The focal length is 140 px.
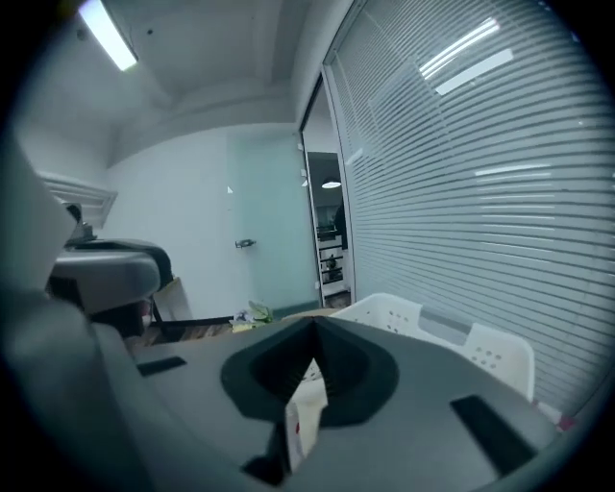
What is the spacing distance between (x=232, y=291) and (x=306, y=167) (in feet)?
5.680

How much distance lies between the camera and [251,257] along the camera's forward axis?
159.0 cm

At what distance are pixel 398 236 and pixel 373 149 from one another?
1.312ft

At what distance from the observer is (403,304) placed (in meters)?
0.220

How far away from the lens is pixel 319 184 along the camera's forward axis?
1686mm

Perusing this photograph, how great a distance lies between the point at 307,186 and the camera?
1654mm

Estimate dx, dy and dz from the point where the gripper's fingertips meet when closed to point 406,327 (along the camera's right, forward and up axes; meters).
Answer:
(0.177, 0.100, -0.093)

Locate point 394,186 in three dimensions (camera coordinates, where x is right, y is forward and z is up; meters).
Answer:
(0.325, 0.490, 0.221)

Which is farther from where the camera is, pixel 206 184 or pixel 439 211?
pixel 206 184

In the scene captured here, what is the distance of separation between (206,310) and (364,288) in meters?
1.871

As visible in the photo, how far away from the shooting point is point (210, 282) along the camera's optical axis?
4.923 ft

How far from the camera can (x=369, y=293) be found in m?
0.756

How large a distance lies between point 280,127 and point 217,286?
207.5 centimetres

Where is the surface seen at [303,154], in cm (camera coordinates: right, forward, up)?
(-7.9, 158.4, 108.6)

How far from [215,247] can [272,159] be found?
1202 mm

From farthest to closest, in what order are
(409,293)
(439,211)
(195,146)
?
1. (195,146)
2. (409,293)
3. (439,211)

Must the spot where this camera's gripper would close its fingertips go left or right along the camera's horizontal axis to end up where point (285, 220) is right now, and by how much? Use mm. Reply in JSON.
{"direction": "left", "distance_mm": 267}

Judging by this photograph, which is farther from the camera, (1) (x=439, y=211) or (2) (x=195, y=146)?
(2) (x=195, y=146)

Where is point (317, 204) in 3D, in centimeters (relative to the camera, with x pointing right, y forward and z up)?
(9.6, 172.5, 48.7)

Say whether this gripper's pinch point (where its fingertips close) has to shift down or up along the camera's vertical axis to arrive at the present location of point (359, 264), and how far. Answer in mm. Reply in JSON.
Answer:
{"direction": "down", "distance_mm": 67}

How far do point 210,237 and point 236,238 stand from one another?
30.5 centimetres

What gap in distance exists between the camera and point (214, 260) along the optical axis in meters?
1.488

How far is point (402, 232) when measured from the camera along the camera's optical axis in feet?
1.611

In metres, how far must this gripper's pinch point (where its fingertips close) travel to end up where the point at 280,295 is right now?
1.761

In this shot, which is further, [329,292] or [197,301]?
[329,292]

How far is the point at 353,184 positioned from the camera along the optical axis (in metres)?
0.753

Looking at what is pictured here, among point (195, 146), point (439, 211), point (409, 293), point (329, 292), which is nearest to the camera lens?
point (439, 211)
